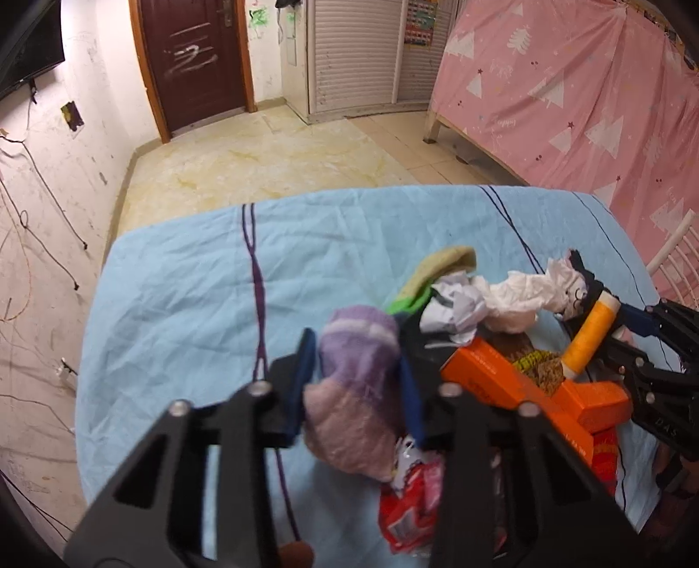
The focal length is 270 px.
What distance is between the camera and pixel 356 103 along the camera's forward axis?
1820 mm

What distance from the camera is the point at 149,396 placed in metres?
0.106

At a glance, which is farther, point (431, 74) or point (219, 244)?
point (431, 74)

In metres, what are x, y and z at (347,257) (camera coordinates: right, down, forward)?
(-0.004, -0.011, 0.167)

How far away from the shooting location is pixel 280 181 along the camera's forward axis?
54.68 inches

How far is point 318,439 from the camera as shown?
0.255 feet

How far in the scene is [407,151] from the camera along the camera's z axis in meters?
1.629

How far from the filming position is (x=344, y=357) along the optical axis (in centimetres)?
9.1

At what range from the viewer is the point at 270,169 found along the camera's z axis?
145.1 centimetres

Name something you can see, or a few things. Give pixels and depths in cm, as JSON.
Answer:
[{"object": "purple sock", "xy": [359, 393], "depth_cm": 8.4}]

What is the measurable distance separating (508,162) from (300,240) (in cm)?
148.6

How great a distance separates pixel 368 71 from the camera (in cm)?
160.8

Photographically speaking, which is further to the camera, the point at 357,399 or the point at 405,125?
the point at 405,125

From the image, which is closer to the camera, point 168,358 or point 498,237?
point 168,358

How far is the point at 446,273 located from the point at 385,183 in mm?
1388

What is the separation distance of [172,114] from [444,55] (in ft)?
7.055

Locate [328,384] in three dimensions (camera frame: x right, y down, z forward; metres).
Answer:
(-0.008, 0.036, 0.084)

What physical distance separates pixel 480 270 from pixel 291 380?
0.469ft
